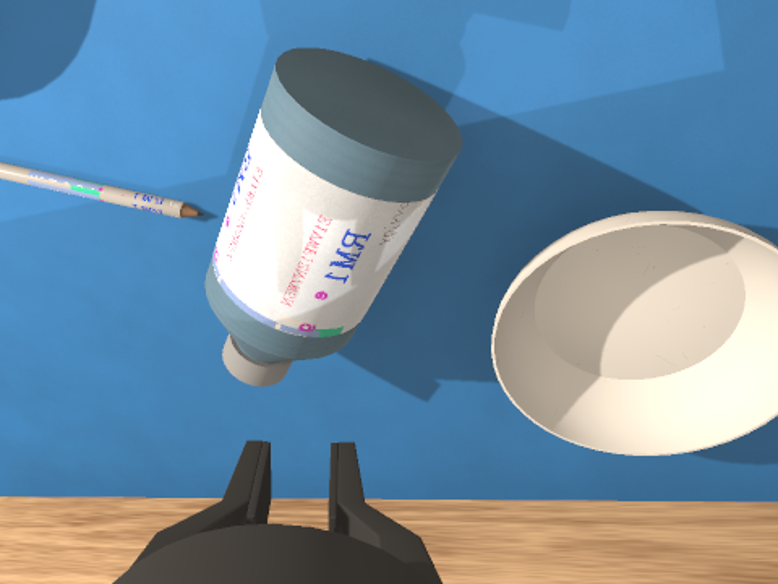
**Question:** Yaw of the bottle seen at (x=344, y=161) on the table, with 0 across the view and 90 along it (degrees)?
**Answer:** 65

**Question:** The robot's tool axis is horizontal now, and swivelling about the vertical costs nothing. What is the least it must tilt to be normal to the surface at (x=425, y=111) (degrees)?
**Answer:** 0

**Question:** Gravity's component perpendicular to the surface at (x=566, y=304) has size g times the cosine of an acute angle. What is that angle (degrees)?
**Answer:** 0

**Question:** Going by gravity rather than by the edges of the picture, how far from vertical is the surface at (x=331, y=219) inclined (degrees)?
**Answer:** 81

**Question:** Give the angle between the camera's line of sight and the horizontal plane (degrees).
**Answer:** 53

